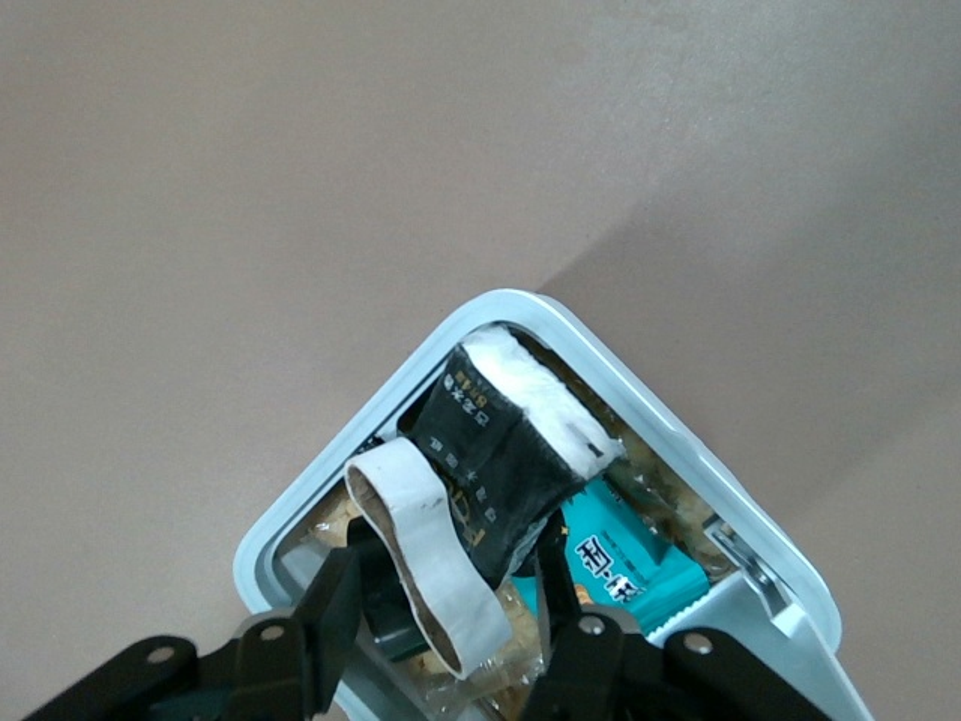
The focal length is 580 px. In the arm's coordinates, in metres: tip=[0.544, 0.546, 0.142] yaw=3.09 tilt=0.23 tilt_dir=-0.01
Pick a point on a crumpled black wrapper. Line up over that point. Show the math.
Crumpled black wrapper: at (488, 451)
Where the gripper would land: (445, 574)
Gap right in the picture ≈ 0.013 m
Gap up in the picture ≈ 0.036 m
Picture right, in the arm's axes = (cos(yaw), sin(yaw)) = (cos(3.09), sin(3.09)) = (-0.999, 0.052)
Picture up, in the arm's axes = (-sin(yaw), cos(yaw)) = (-0.052, -0.999)
Move = gap right × picture right + gap up × picture up = 0.013 × (-0.999, 0.052) + 0.036 × (-0.052, -0.999) = (-0.015, -0.035) m
Goal = tip + move = (0.544, 0.546) + (-0.015, -0.035) = (0.529, 0.511) m
Length of the move = √((-0.015)² + (-0.035)²) = 0.038 m
Lined up before moving (within 0.02 m)? 0.038 ≥ 0.02, so no
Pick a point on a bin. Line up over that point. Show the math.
Bin: at (301, 503)
Where the gripper would land: (445, 574)
Gap right in the picture ≈ -0.060 m
Gap up in the picture ≈ 0.006 m
Picture right, in the arm's axes = (cos(yaw), sin(yaw)) = (cos(3.09), sin(3.09)) = (-0.999, 0.052)
Picture up, in the arm's axes = (-sin(yaw), cos(yaw)) = (-0.052, -0.999)
Move = gap right × picture right + gap up × picture up = -0.060 × (-0.999, 0.052) + 0.006 × (-0.052, -0.999) = (0.060, -0.009) m
Goal = tip + move = (0.544, 0.546) + (0.060, -0.009) = (0.604, 0.537) m
Length of the move = √(0.060² + (-0.009)²) = 0.061 m
Lined up before moving (within 0.02 m)? 0.061 ≥ 0.02, so no
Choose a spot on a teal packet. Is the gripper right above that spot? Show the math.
Teal packet: at (631, 564)
Where the gripper would land: (445, 574)
Gap right in the picture ≈ 0.052 m
Gap up in the picture ≈ -0.012 m
Picture right, in the arm's axes = (cos(yaw), sin(yaw)) = (cos(3.09), sin(3.09)) = (-0.999, 0.052)
Picture up, in the arm's axes = (-sin(yaw), cos(yaw)) = (-0.052, -0.999)
Move = gap right × picture right + gap up × picture up = 0.052 × (-0.999, 0.052) + (-0.012) × (-0.052, -0.999) = (-0.051, 0.015) m
Goal = tip + move = (0.544, 0.546) + (-0.051, 0.015) = (0.493, 0.561) m
Length of the move = √((-0.051)² + 0.015²) = 0.053 m
Lined up (within 0.02 m)? 0.053 ≥ 0.02, so no
